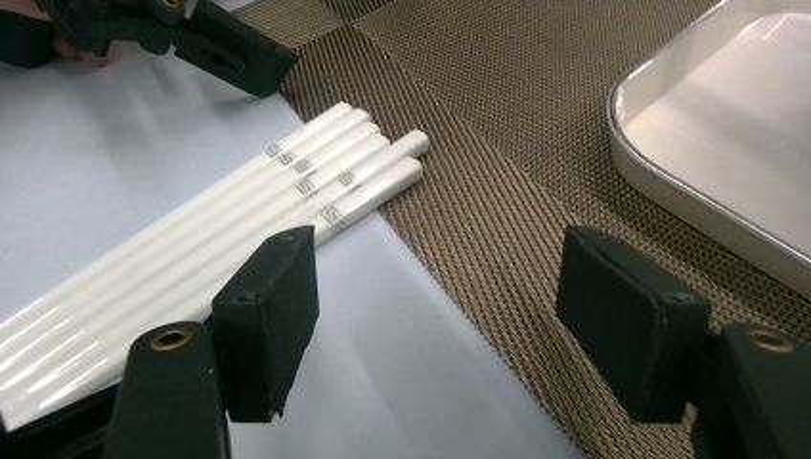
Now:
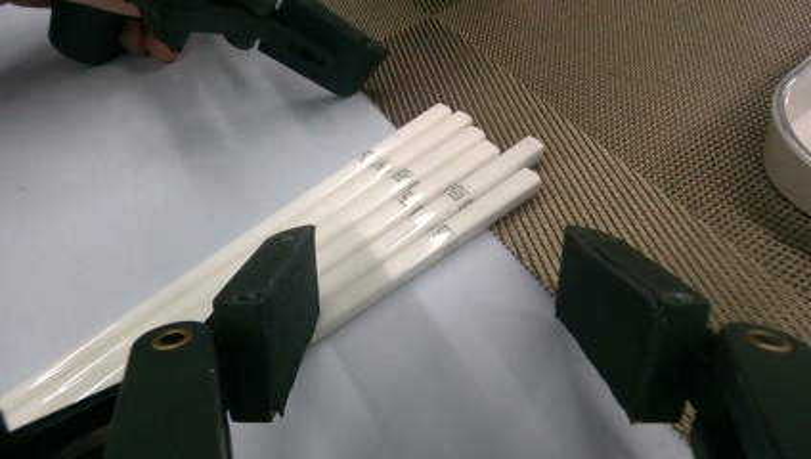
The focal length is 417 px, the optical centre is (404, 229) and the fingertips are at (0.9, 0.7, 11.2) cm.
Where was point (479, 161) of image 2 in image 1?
[370, 152]
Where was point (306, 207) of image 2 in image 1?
[217, 195]
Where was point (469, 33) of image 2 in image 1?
[379, 38]
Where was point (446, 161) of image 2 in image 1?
[341, 152]
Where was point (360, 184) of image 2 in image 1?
[265, 174]
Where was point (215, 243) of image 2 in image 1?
[135, 229]
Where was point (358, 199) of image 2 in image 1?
[262, 188]
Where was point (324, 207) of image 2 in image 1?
[232, 195]
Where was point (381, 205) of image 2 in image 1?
[281, 192]
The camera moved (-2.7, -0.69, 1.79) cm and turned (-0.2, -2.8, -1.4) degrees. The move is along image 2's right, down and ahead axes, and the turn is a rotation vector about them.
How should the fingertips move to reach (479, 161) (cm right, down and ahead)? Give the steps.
Match in image 1: (370, 152)
Lens distortion: small
Corrected for the turn = (370, 152) rotated by (0.2, 2.8, 1.4) degrees = (392, 150)
Shift in x = 392 - 479 = -87 px
Pixels from centre = 392 - 404 = -12 px
Depth = (focal length × move right - pixels from centre × move ahead) / shift = (417 × (-2.7) - (-12) × 1.79) / (-87) = (-1125.9 - (-21.48)) / (-87) = -1104.42 / (-87) = 12.7 cm
Right of the camera = (x - centre x) × depth / focal length = (479 - 404) × 12.7 / 417 = 2.3 cm
Down from the camera = (y - centre y) × depth / focal length = (161 - 229) × 12.7 / 417 = -2.1 cm
From the fingertips = (right, down, depth) - fingertips = (2.3, -2.1, 12.7) - (0.9, 0.7, 11.2) = (1.4, -2.8, 1.5) cm
Between the fingers? no
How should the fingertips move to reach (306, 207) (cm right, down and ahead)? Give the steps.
Match in image 1: (217, 195)
Lens distortion: small
Corrected for the turn = (217, 195) rotated by (0.2, 2.8, 1.4) degrees = (242, 190)
Shift in x = 242 - 306 = -64 px
Pixels from centre = 242 - 404 = -162 px
Depth = (focal length × move right - pixels from centre × move ahead) / shift = (417 × (-2.7) - (-162) × 1.79) / (-64) = (-1125.9 - (-289.98)) / (-64) = -835.92 / (-64) = 13.1 cm
Right of the camera = (x - centre x) × depth / focal length = (306 - 404) × 13.1 / 417 = -3.1 cm
Down from the camera = (y - centre y) × depth / focal length = (207 - 229) × 13.1 / 417 = -0.7 cm
From the fingertips = (right, down, depth) - fingertips = (-3.1, -0.7, 13.1) - (0.9, 0.7, 11.2) = (-4.0, -1.4, 1.9) cm
Between the fingers? no
